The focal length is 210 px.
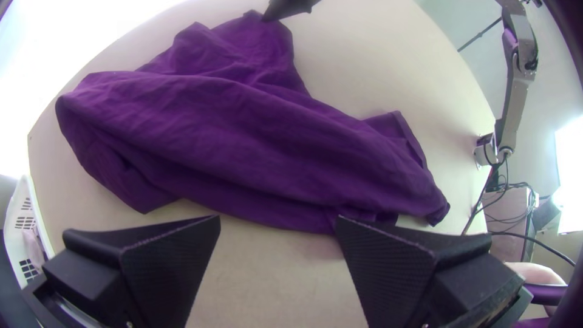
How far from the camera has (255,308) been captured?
9.66 inches

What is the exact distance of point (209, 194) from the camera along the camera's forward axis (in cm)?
23.5

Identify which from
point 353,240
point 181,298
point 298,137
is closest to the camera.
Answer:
point 181,298

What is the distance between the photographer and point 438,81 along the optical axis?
14.37 inches

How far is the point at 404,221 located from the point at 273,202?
224mm

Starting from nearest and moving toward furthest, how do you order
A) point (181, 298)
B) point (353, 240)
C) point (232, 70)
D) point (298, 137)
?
point (181, 298) < point (353, 240) < point (298, 137) < point (232, 70)

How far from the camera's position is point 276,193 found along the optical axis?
242 mm

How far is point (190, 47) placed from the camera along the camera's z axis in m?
0.263

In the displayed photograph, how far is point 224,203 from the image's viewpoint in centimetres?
24.1

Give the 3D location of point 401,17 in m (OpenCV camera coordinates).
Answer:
(0.348, -0.420, 0.390)

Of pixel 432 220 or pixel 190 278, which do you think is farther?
pixel 432 220

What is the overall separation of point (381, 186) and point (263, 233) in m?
0.168

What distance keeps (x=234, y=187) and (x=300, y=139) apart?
95mm

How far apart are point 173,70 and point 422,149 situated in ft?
1.461

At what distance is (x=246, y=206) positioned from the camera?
250mm

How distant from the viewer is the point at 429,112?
1.117ft

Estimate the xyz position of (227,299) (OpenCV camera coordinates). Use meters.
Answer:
(-0.068, 0.181, 0.243)

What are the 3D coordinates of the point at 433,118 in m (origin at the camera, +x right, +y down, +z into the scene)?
(0.328, -0.105, 0.340)

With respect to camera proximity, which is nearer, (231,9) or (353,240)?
(353,240)

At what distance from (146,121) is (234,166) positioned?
11.0 centimetres

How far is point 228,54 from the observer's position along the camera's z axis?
0.277 m

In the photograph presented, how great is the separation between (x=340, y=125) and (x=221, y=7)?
13.18 inches

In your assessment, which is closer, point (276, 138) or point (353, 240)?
point (353, 240)
